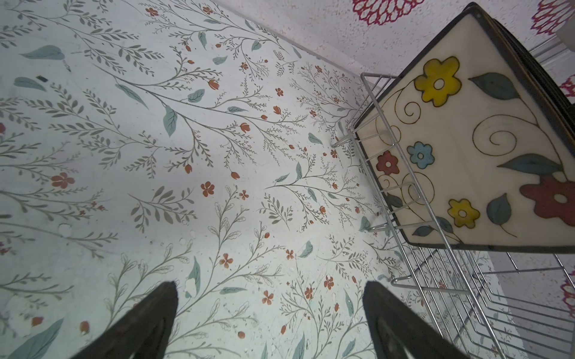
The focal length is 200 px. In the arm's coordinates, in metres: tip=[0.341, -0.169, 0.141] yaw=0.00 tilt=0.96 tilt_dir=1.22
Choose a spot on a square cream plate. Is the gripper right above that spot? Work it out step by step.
Square cream plate: pixel (485, 149)
Going straight down, the gripper lands at: (208, 283)
Gap right in the picture ≈ 0.224 m
Gap up in the picture ≈ 0.113 m
Picture right, in the arm's axes = (cos(yaw), sin(yaw)) = (cos(0.00), sin(0.00)) = (1.000, 0.000)
Picture up, in the arm's axes = (-sin(yaw), cos(yaw)) = (0.000, 1.000)
Move = gap right × picture right + gap up × picture up = 0.224 × (1.000, 0.000) + 0.113 × (0.000, 1.000) = (0.224, 0.113) m
New position = tip + move = (0.341, -0.169) + (0.224, 0.113) = (0.565, -0.056) m
Distance to move = √(0.224² + 0.113²) = 0.251 m
Lined up (within 0.02 m)? 0.251 ≥ 0.02, so no
